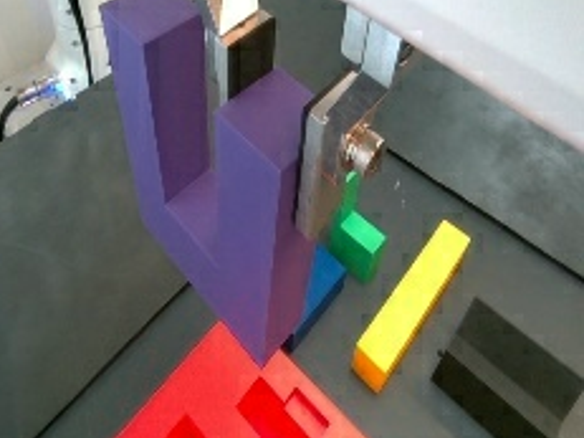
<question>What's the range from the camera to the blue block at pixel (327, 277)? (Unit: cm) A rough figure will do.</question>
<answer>Looks like 48 cm.</answer>
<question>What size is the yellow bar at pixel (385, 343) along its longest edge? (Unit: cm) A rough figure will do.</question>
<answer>It comes to about 20 cm.</answer>
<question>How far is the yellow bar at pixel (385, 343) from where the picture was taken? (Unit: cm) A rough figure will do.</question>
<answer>The depth is 42 cm.</answer>
